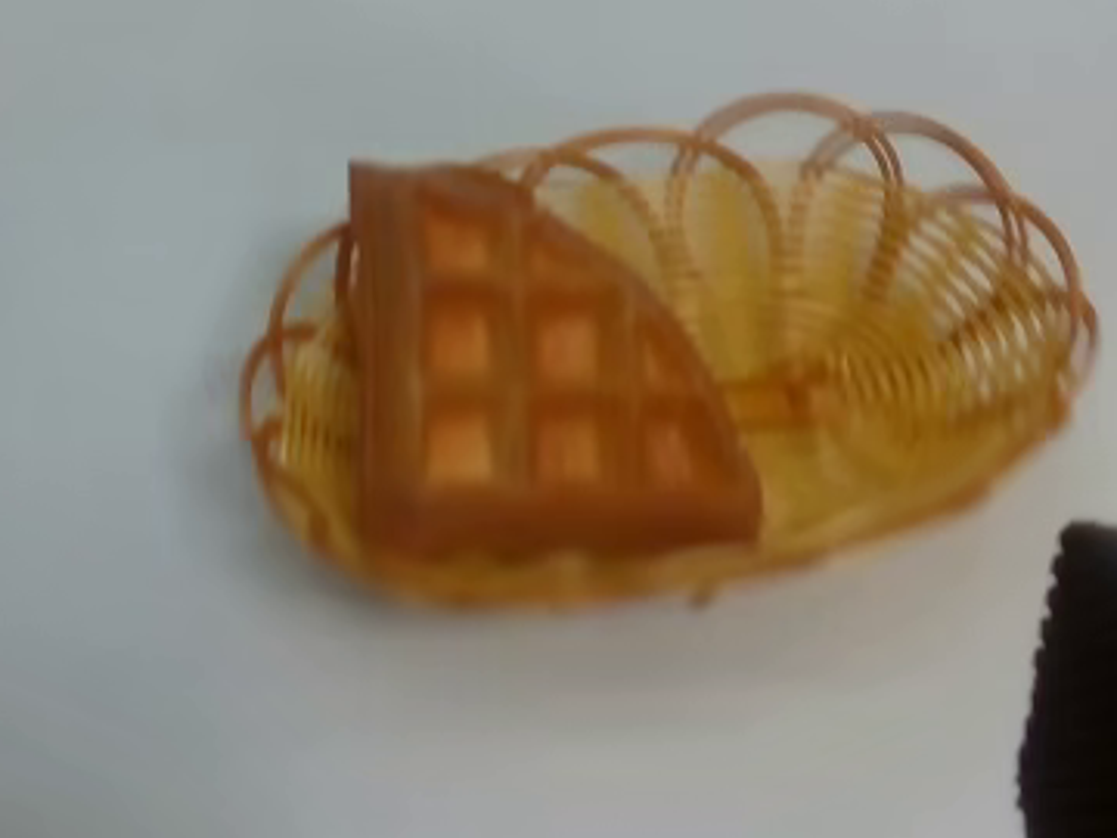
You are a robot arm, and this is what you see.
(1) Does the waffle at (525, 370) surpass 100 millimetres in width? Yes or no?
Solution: no
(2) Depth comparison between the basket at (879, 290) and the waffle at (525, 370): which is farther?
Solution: basket
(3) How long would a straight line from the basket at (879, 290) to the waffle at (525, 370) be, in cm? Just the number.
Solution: 10
